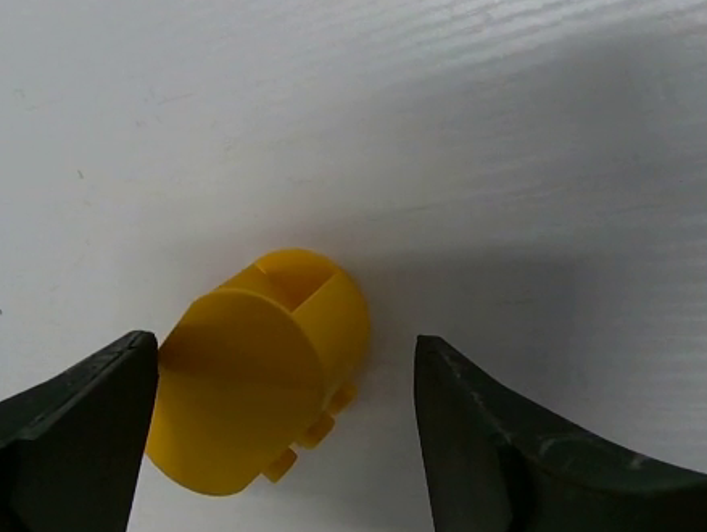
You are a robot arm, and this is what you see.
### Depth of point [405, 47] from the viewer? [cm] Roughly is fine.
14 centimeters

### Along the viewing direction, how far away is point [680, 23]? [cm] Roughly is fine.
12 centimeters

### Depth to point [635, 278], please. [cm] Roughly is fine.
14 centimeters

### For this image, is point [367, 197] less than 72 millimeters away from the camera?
Nope

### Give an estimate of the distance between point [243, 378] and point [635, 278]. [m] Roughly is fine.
0.09 meters

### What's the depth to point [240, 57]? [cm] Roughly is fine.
15 centimeters

